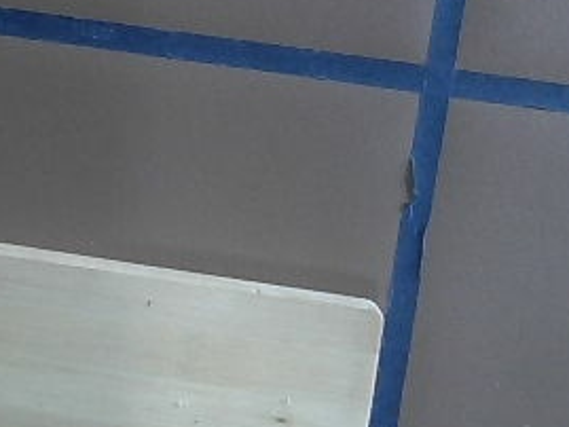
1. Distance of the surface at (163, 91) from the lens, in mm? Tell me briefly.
About 348mm.
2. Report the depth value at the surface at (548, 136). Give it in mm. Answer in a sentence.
It's 362mm away.
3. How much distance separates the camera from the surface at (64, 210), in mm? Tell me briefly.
Somewhere near 351mm.
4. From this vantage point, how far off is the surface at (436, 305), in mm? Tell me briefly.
Close to 367mm.
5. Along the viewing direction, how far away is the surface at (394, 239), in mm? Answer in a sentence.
That's 362mm.
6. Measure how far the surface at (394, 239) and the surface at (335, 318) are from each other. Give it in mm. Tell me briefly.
~36mm
